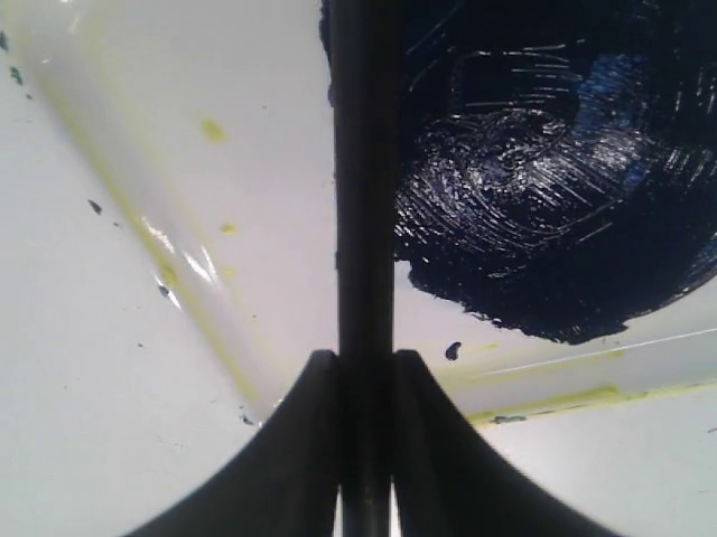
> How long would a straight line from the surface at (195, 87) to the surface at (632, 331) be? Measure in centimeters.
Approx. 16.4 centimeters.
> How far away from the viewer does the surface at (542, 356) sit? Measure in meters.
Approx. 0.202 meters.
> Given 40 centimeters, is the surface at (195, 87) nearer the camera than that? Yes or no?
Yes.
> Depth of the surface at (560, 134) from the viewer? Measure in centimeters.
Approx. 15.5 centimeters.
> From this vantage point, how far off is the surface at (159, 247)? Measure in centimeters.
Approx. 18.1 centimeters.
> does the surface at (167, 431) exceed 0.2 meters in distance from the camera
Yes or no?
Yes.
